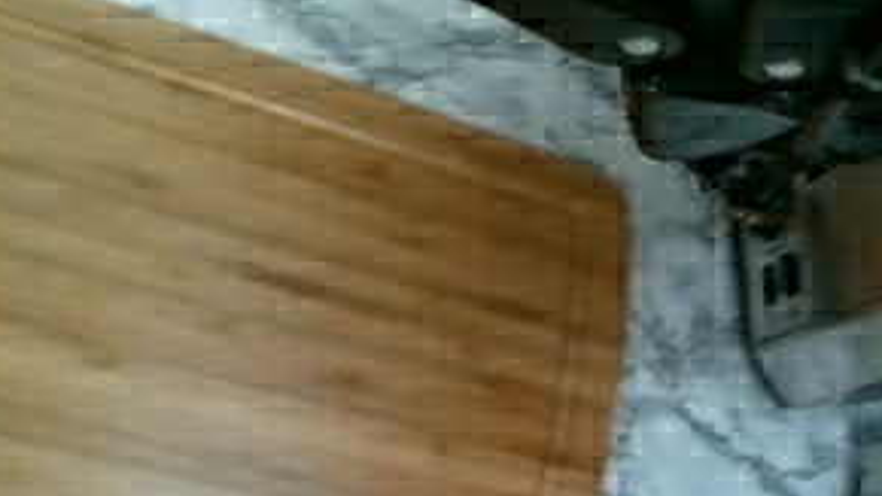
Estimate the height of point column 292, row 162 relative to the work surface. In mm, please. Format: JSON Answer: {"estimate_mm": 19}
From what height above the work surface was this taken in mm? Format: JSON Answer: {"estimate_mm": 375}
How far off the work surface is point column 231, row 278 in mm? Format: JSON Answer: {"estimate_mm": 18}
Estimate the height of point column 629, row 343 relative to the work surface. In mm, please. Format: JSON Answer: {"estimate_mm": 0}
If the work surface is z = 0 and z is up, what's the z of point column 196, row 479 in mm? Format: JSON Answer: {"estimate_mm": 19}
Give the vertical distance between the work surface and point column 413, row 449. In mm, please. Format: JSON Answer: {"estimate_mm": 18}
